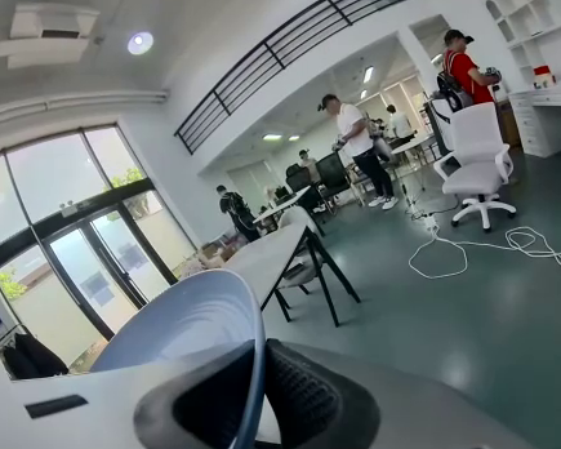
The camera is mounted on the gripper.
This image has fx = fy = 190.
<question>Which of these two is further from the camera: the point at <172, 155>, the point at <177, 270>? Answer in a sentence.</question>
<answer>Between the point at <172, 155> and the point at <177, 270>, the more distant from the lens is the point at <172, 155>.</answer>
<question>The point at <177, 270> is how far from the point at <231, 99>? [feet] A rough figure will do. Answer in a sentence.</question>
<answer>The point at <231, 99> and the point at <177, 270> sit about 13 ft from each other.</answer>
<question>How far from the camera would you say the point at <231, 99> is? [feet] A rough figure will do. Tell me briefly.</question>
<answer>The point at <231, 99> sits 13 ft from the camera.</answer>
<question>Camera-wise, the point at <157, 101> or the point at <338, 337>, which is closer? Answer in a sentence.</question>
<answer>Depth-wise, of the point at <157, 101> and the point at <338, 337>, the nearer is the point at <338, 337>.</answer>
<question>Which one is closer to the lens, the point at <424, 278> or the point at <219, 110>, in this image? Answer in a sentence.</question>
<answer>Of the point at <219, 110> and the point at <424, 278>, the one nearer the lens is the point at <424, 278>.</answer>
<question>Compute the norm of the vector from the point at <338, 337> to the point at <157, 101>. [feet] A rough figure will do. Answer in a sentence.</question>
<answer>As the crow flies, the point at <338, 337> to the point at <157, 101> is 21 ft.</answer>
